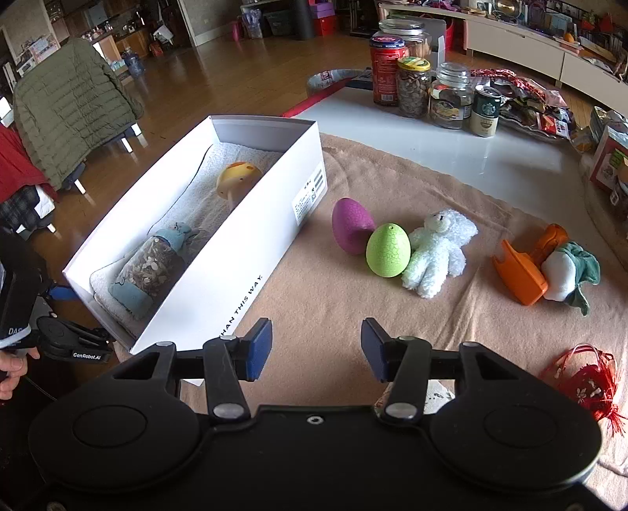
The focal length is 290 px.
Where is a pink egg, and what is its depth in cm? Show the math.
Pixel: (352, 222)
Endpoints: (341, 248), (360, 204)
Apparent span = √((360 - 341)² + (248 - 204)²) = 48 px
Actual span ≈ 5.5 cm
Distance from the camera = focal length · actual span / apparent span = 290 · 5.5 / 48 = 33.2 cm
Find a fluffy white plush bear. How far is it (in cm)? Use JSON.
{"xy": [437, 243], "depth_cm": 31.5}
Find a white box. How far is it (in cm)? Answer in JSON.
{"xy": [208, 302], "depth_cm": 25.8}
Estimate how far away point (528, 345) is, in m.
0.251
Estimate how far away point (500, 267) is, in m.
0.301
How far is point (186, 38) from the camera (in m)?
3.464
